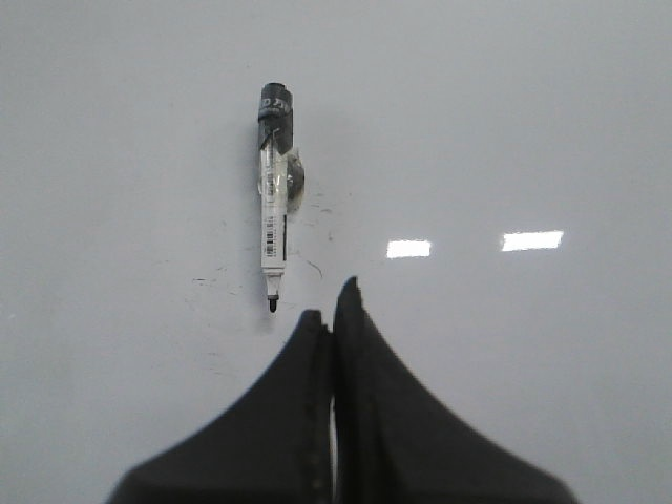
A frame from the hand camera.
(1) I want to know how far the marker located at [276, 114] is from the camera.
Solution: It's about 31 cm away.
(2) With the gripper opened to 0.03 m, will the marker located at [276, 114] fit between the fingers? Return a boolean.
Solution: true
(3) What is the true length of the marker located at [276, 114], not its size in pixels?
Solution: Around 14 cm long.
